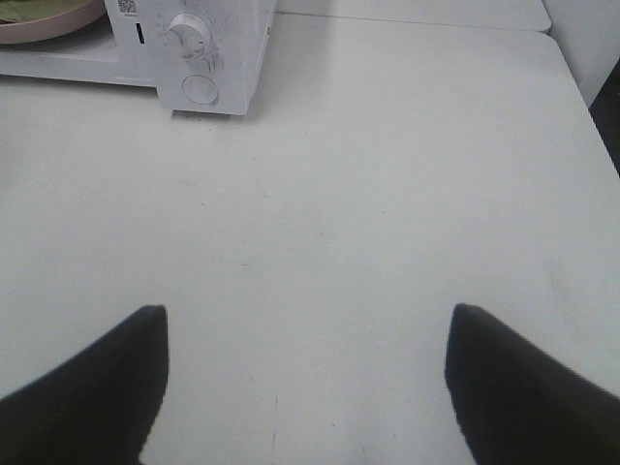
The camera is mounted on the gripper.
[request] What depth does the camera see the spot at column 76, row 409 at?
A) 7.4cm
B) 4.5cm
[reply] A
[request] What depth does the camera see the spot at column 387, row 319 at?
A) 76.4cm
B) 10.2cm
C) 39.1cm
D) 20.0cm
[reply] C
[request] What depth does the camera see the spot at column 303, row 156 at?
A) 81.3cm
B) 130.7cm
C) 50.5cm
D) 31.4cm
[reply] C
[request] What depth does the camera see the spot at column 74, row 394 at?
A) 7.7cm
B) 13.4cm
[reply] A
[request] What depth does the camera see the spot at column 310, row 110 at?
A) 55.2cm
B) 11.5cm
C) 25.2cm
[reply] A
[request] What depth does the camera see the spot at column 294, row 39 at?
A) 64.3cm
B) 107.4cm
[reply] A
